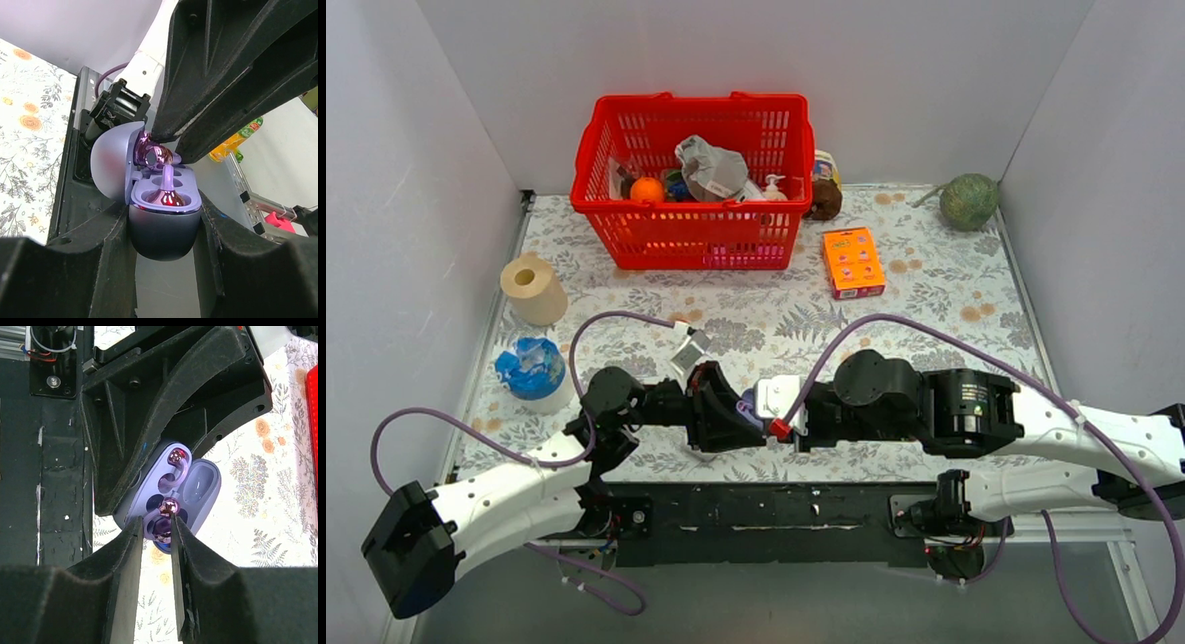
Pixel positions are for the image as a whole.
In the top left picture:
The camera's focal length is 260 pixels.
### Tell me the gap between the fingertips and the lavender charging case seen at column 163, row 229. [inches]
2.4

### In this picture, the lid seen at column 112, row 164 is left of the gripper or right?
left

